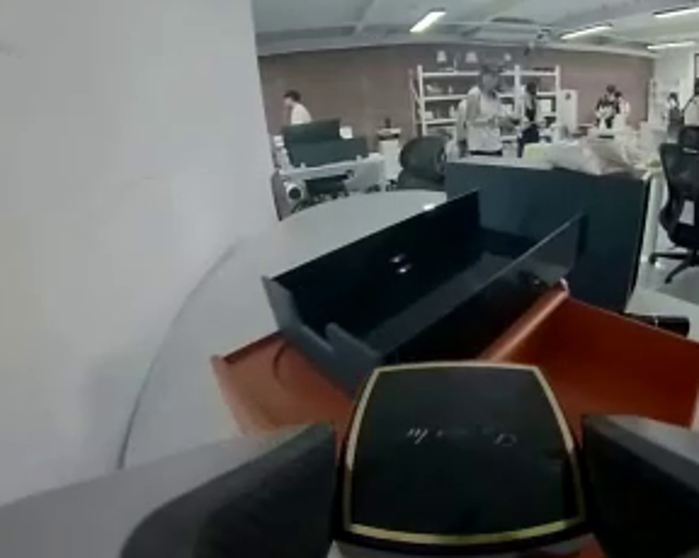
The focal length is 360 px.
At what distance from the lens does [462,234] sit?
36.4 cm

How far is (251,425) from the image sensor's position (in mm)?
238

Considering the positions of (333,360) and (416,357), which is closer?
(416,357)

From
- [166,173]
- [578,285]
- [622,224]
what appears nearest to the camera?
[622,224]

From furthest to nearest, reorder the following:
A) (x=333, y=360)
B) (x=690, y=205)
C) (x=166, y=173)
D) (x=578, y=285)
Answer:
(x=690, y=205) → (x=166, y=173) → (x=578, y=285) → (x=333, y=360)

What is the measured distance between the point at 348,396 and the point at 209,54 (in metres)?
0.953

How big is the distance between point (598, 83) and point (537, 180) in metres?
4.908

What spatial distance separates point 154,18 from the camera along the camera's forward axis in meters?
0.482

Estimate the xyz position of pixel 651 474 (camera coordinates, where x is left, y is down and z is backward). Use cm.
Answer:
(-7.0, 5.1, -6.5)

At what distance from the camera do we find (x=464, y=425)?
111 mm

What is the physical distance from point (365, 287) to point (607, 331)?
203 millimetres

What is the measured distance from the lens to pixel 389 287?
32.1 cm

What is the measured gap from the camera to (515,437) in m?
0.104

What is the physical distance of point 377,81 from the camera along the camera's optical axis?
14.395 feet

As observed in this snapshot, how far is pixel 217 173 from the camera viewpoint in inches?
33.68

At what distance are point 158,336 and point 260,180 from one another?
1180 millimetres

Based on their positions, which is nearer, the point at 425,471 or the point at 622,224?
the point at 425,471

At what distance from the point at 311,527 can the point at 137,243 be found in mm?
414

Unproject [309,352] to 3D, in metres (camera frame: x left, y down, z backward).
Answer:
(0.027, 0.048, -0.243)

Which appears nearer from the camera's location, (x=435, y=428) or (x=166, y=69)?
(x=435, y=428)

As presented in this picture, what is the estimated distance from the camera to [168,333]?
18.64 inches

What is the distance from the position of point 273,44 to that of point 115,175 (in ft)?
17.211

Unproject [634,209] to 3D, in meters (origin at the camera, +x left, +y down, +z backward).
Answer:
(-0.266, -0.064, -0.273)
